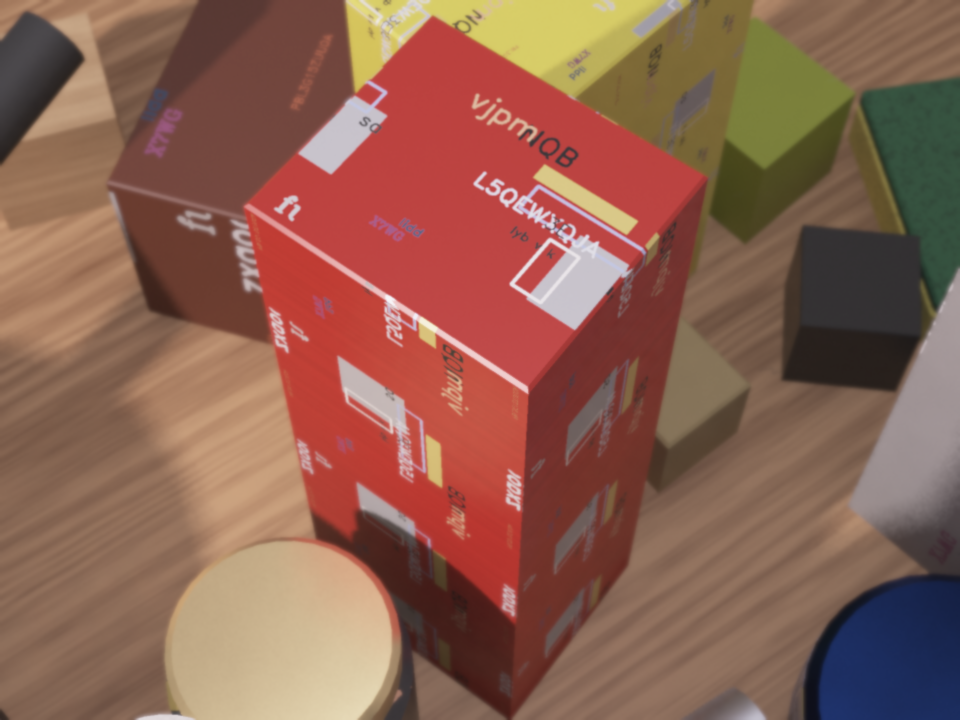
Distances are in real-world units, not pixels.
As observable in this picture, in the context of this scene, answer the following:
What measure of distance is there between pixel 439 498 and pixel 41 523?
193 millimetres

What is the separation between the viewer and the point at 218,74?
52.9 cm

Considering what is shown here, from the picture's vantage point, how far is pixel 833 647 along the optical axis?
48.3cm

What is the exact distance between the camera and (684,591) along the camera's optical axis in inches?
20.82

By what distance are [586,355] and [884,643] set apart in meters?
0.189

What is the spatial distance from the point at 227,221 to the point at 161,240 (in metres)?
0.034

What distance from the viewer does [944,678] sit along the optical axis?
479 millimetres

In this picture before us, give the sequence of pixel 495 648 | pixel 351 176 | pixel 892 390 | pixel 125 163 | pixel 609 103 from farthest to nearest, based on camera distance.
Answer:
pixel 892 390
pixel 125 163
pixel 495 648
pixel 609 103
pixel 351 176

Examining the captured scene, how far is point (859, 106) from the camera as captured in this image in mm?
596

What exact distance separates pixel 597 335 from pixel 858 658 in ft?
0.613

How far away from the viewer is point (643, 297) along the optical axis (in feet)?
1.169

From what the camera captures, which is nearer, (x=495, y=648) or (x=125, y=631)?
(x=495, y=648)

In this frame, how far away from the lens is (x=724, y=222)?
59.2 cm

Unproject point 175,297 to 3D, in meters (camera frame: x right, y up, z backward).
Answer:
(-0.101, 0.021, -0.562)

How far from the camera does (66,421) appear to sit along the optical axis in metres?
0.558

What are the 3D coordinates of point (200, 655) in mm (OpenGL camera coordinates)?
(-67, -71, -404)

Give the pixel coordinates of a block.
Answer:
[776, 133]

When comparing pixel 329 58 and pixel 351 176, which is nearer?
pixel 351 176
